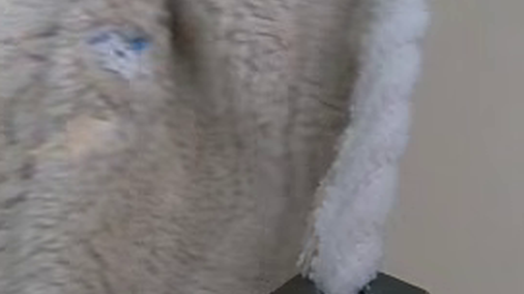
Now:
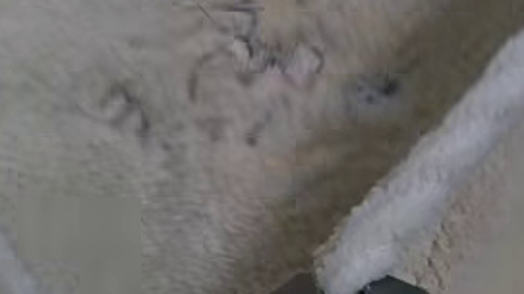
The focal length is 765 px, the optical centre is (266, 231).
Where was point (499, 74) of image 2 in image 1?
moved
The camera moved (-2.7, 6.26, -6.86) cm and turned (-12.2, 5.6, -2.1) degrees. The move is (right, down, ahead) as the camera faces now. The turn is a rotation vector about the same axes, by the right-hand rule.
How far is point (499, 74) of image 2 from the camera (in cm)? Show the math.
Same point in image 1: it moved, so can't triangulate
Depth: about 9.9 cm
